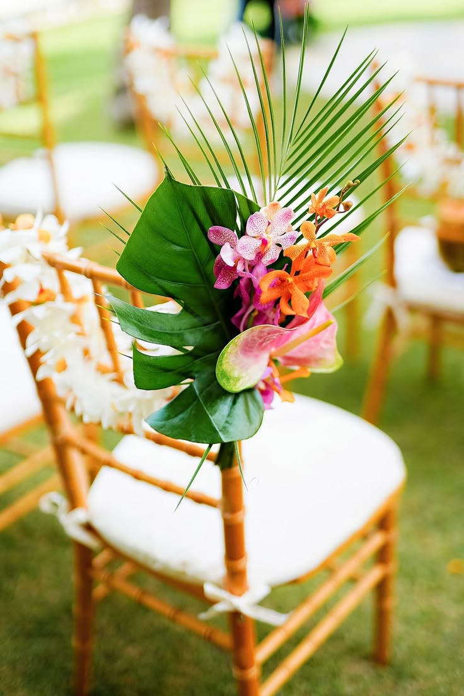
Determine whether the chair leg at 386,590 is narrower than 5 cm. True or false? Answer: True.
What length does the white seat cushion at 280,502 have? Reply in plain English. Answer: Approximately 50 cm.
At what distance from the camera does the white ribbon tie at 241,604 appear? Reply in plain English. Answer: Maybe 171 cm.
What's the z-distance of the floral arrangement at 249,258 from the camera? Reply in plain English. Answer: Approximately 142 cm.
